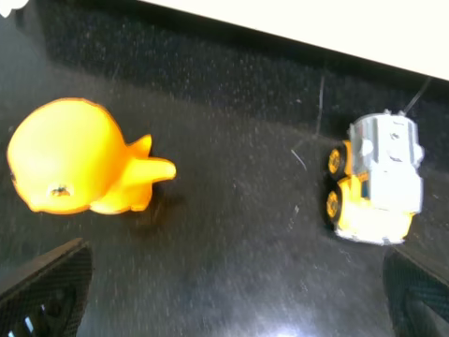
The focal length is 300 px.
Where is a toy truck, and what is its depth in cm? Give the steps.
Location: (373, 200)
Edge pixels: (373, 242), (376, 113)
Apparent size = √((376 − 373)² + (242 − 113)²) = 129 px
True size ≈ 10.8 cm
Depth = focal length × true size ÷ apparent size = 300 × 10.8 ÷ 129 = 25.1 cm
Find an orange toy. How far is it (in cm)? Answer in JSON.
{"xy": [79, 171], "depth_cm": 17.1}
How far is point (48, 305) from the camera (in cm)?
8.0
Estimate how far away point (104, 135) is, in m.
0.18
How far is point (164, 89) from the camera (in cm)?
33.6
